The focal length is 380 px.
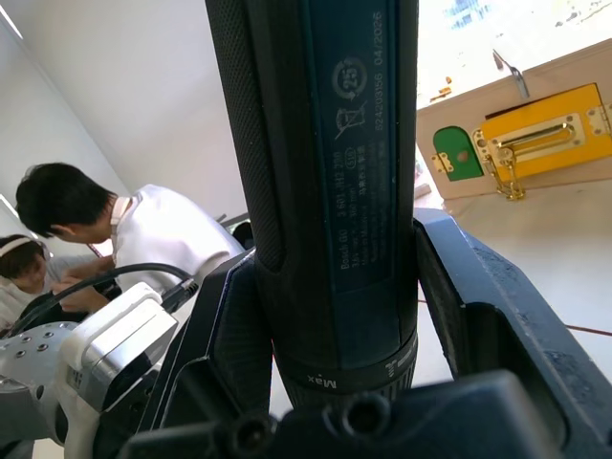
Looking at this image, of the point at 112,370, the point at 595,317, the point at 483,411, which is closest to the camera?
the point at 483,411

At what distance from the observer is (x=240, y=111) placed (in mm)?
59

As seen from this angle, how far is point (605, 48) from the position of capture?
0.313 meters

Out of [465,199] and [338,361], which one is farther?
[465,199]

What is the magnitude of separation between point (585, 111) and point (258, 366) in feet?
1.341

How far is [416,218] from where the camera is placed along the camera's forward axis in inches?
3.12

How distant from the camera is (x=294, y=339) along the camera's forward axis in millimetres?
78

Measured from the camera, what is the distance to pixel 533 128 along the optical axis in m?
0.379

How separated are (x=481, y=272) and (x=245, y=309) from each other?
4.4cm

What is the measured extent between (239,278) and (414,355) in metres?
0.045

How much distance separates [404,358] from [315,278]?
3.3 centimetres

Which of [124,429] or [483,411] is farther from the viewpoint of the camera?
[124,429]

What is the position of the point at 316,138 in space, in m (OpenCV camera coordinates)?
(0.002, -0.013, 0.056)

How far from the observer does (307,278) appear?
0.221ft

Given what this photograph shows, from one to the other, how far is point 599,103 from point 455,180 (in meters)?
0.172

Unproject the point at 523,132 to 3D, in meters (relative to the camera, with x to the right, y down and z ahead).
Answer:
(0.228, -0.098, 0.386)

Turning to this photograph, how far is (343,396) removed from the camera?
8.0 cm

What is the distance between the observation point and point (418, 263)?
3.06 inches

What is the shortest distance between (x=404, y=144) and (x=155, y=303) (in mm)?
146

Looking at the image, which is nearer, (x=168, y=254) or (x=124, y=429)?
(x=124, y=429)

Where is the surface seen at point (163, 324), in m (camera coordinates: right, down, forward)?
(-0.064, 0.044, 0.167)

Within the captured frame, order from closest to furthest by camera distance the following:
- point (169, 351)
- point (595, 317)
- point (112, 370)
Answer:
point (169, 351) < point (112, 370) < point (595, 317)

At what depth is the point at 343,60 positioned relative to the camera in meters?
0.054
